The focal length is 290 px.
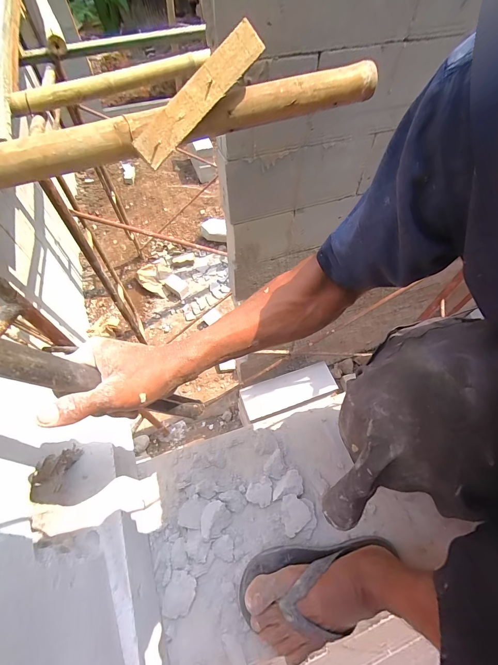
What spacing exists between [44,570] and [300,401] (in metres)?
1.440

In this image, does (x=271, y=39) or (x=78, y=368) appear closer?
(x=78, y=368)

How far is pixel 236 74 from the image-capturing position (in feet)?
1.710

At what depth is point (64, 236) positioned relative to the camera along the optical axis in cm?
218.4

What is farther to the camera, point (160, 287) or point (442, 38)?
point (160, 287)

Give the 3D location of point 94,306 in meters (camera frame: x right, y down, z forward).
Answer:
(-1.190, -0.197, 2.240)

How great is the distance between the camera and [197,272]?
7.910ft

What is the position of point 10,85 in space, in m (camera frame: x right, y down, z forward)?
(-0.842, -0.871, 1.026)

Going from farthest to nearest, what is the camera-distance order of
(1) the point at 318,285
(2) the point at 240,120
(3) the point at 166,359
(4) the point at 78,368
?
1. (2) the point at 240,120
2. (1) the point at 318,285
3. (3) the point at 166,359
4. (4) the point at 78,368

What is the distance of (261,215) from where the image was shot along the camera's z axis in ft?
2.925

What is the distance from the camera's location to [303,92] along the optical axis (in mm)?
589

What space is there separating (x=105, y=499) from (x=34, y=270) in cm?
174.1

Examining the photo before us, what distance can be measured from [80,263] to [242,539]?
2.482 meters

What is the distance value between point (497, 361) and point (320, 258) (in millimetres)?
182

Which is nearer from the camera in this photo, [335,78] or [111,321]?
[335,78]

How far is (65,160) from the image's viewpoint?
0.537 meters

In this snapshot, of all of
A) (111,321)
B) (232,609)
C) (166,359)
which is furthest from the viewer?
(111,321)

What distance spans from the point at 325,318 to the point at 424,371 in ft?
0.490

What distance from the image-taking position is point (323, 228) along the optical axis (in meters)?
1.028

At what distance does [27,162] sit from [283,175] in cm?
58.9

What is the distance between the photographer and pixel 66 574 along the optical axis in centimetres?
29.5

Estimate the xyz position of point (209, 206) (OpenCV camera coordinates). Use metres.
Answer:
(-0.351, -1.122, 2.587)

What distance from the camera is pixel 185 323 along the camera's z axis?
2.261 meters
